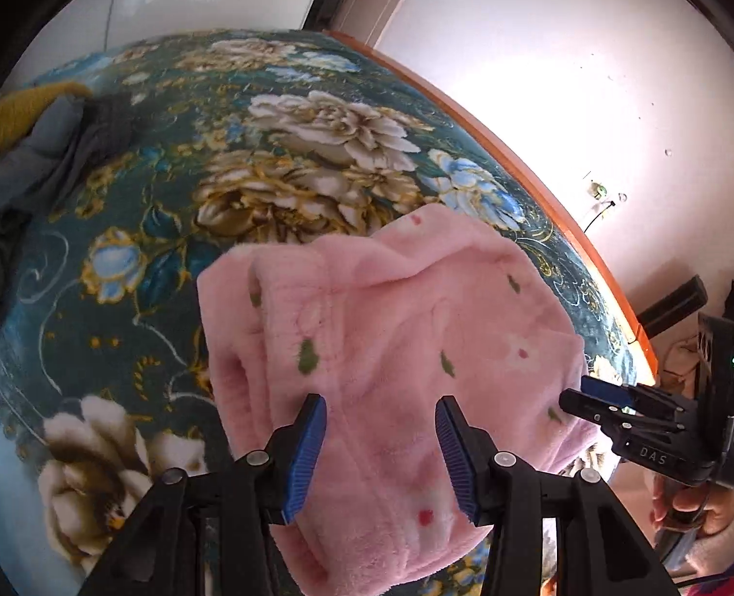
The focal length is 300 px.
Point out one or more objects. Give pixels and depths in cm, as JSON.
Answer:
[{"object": "floral bedspread", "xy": [188, 186], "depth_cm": 25.6}, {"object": "pink fleece garment", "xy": [387, 351], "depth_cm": 14.9}, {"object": "bed", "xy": [166, 136], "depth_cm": 28.4}]

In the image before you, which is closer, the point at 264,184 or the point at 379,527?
the point at 379,527

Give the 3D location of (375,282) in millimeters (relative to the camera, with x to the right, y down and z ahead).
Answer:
(5, -8, 161)

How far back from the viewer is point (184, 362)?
0.18 m

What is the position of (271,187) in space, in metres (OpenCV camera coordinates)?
(-0.101, -0.118, 0.292)

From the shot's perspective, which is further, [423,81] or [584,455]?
[423,81]

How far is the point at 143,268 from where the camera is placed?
0.646 ft

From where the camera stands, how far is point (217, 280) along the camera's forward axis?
15.4cm

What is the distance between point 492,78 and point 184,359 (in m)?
1.68

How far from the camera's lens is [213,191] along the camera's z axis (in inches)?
10.32

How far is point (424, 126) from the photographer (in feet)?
1.75

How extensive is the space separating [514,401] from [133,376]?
259 millimetres

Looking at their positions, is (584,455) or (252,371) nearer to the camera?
(252,371)

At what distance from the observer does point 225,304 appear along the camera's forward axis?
14.5 cm

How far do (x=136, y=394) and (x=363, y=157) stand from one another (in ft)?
1.25

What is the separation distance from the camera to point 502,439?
0.15 m

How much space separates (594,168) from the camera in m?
1.06

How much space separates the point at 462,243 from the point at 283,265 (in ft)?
0.43
